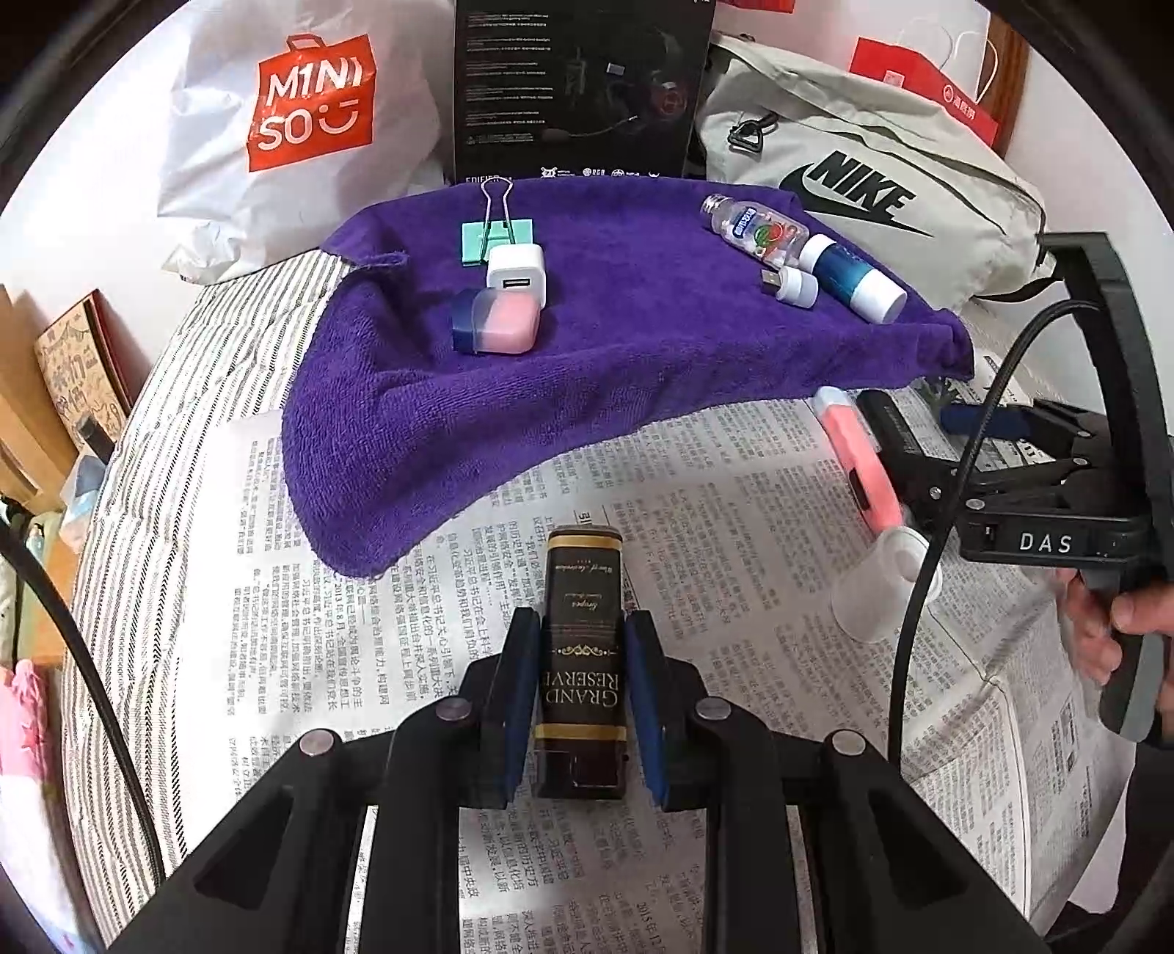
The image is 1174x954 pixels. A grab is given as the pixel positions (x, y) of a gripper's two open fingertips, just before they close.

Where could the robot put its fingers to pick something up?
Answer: [[443, 307], [566, 310]]

